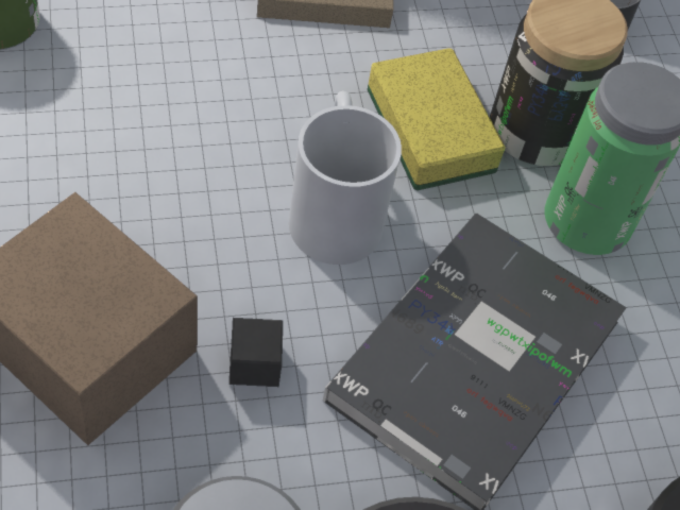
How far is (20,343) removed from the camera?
0.683 metres

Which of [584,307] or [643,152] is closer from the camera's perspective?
[643,152]

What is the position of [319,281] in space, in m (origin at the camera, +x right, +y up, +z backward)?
(-0.014, -0.018, -0.804)

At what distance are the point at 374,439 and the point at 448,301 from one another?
0.106 m

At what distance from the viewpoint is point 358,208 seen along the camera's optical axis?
2.495ft

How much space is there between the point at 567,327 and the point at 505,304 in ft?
0.142

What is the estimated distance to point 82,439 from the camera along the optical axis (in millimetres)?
718

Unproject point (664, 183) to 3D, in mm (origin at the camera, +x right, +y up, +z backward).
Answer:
(240, 53, -884)

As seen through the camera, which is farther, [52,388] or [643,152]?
[643,152]

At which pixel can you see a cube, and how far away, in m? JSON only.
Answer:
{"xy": [256, 352], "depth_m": 0.731}

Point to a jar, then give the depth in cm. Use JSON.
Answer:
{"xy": [555, 74], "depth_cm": 79.8}

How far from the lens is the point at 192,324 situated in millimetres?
729

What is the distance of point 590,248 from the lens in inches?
32.54

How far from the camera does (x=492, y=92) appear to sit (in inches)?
36.08

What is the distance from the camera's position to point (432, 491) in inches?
28.63

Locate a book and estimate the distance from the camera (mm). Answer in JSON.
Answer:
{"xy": [474, 360], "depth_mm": 758}

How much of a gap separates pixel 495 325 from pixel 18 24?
41.5 centimetres

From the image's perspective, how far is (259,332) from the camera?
2.427ft

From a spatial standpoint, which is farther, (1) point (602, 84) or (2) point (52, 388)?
(1) point (602, 84)

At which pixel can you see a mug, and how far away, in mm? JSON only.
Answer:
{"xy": [335, 206], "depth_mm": 758}

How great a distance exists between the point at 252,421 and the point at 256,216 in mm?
158
